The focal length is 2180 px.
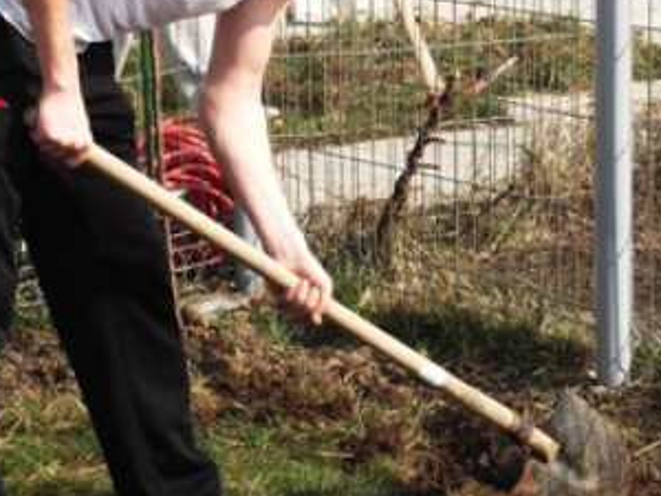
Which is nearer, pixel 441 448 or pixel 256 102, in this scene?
pixel 256 102

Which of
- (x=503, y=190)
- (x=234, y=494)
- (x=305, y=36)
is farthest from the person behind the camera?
(x=305, y=36)

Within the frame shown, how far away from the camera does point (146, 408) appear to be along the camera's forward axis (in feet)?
16.1

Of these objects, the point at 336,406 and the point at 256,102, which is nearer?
the point at 256,102

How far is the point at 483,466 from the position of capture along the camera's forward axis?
5.54m

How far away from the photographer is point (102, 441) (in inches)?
196

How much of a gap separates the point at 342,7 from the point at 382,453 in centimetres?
284

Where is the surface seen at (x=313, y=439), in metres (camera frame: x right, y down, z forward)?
(-0.04, 0.52, 5.91)

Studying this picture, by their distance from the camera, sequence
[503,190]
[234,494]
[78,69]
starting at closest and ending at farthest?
1. [78,69]
2. [234,494]
3. [503,190]

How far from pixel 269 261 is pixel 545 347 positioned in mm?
1872

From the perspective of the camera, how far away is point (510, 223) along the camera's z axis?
715 centimetres

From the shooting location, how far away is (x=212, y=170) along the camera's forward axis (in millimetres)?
7446

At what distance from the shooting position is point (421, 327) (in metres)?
6.67

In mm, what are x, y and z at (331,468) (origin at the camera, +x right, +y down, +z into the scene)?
(3, 574, 5699)

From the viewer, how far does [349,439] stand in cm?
586

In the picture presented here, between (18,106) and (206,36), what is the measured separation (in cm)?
398

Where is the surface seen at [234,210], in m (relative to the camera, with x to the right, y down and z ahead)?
(-0.31, -0.12, 7.16)

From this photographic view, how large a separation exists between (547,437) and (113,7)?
157 centimetres

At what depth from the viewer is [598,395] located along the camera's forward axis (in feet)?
20.0

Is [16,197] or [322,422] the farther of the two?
[322,422]

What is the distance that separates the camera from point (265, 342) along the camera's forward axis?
6651mm

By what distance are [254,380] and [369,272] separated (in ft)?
3.06

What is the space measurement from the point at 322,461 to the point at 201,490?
2.60 ft
